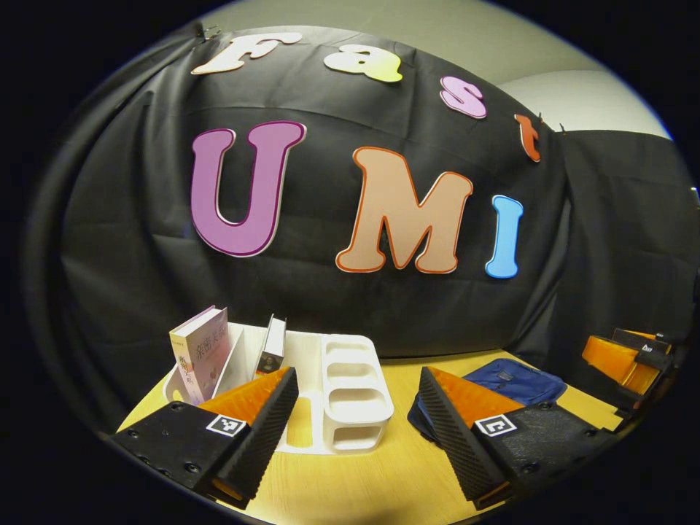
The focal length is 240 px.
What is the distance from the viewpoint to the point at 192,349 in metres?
0.244

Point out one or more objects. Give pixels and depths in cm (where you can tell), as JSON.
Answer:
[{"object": "wooden table", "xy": [367, 480]}, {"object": "schoolbag", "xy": [512, 380]}, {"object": "thinner book", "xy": [273, 345], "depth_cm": 28.1}, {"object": "white bookshelf", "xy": [353, 397]}, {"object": "pink-covered book", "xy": [200, 351], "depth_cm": 26.8}]

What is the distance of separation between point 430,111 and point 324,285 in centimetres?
56.4

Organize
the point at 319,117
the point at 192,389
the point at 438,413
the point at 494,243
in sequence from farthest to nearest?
the point at 494,243 → the point at 319,117 → the point at 192,389 → the point at 438,413

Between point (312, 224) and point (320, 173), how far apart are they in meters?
0.118

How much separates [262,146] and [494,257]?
2.209ft

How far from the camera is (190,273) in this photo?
44.6 cm

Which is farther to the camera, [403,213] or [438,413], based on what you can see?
[403,213]

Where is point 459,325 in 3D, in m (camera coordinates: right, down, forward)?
(0.323, 0.211, 0.612)

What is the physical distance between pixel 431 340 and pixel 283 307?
422 millimetres

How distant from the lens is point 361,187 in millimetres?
459

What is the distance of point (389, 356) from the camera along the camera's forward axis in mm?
610

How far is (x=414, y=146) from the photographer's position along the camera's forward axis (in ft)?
1.522

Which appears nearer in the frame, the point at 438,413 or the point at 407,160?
the point at 438,413

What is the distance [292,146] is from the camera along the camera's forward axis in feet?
1.332

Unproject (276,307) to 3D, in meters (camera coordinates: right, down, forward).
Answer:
(-0.166, 0.113, 0.498)

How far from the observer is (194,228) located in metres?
0.424

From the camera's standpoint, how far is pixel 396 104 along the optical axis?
0.433 m
